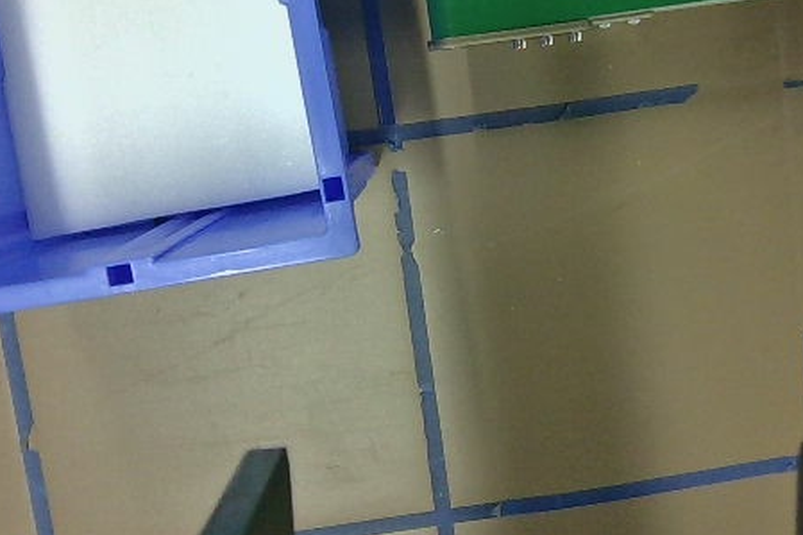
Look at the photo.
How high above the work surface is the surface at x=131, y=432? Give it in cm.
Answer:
0.0 centimetres
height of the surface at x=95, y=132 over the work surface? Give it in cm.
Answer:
3.7 centimetres
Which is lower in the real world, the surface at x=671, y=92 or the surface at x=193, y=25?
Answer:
the surface at x=671, y=92
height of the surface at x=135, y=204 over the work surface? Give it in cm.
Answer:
3.7 centimetres
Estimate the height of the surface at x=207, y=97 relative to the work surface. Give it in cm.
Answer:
3.5 centimetres
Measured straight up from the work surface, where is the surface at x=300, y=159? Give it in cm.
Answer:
3.5 centimetres
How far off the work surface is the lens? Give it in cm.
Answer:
49.0 centimetres
